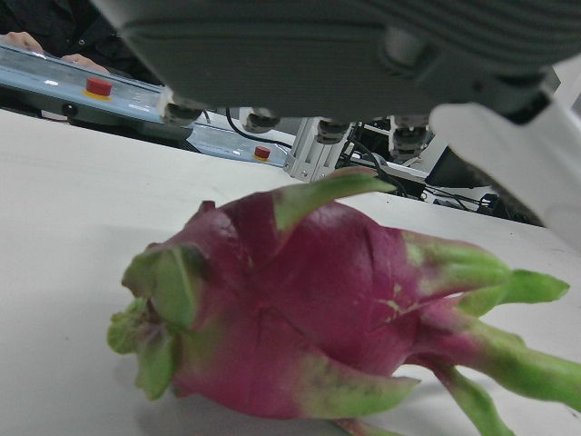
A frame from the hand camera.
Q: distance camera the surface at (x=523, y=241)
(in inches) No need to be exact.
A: 30in
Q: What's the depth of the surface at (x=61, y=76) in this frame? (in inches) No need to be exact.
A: 21in
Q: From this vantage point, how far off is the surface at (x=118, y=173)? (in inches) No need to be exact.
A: 15in
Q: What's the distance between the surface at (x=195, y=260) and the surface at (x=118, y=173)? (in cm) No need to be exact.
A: 26cm
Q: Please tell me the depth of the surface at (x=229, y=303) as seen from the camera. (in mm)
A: 151mm
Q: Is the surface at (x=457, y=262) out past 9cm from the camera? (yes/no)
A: yes
